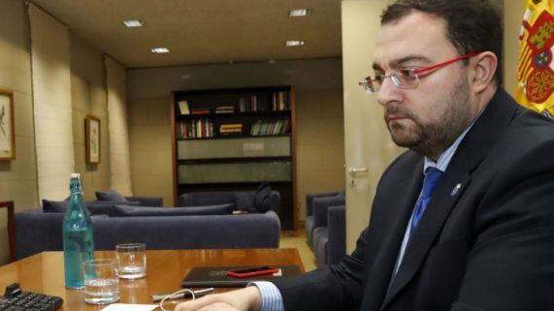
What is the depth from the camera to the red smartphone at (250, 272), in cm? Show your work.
Edge pixels: (227, 275), (278, 268)
Actual size across the view ≈ 14.2 cm
Size in pixels = √((278 − 227)² + (275 − 268)²) = 51 px
Focal length ≈ 590 px
Distance from the camera = focal length × actual size ÷ size in pixels = 590 × 14.2 ÷ 51 = 164.3 cm
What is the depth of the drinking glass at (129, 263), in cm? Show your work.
Edge pixels: (131, 243), (131, 280)
Actual size across the view ≈ 11.0 cm
Size in pixels = 280 − 243 = 37 px
Distance from the camera = focal length × actual size ÷ size in pixels = 590 × 11.0 ÷ 37 = 175.4 cm
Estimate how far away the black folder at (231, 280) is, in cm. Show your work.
Edge pixels: (186, 274), (302, 273)
Actual size across the view ≈ 31.3 cm
Size in pixels = √((302 − 186)² + (274 − 273)²) = 116 px
Distance from the camera = focal length × actual size ÷ size in pixels = 590 × 31.3 ÷ 116 = 159.2 cm
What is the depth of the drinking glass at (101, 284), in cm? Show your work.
Edge pixels: (101, 258), (101, 304)
Actual size across the view ≈ 11.7 cm
Size in pixels = 304 − 258 = 46 px
Distance from the camera = focal length × actual size ÷ size in pixels = 590 × 11.7 ÷ 46 = 150.1 cm
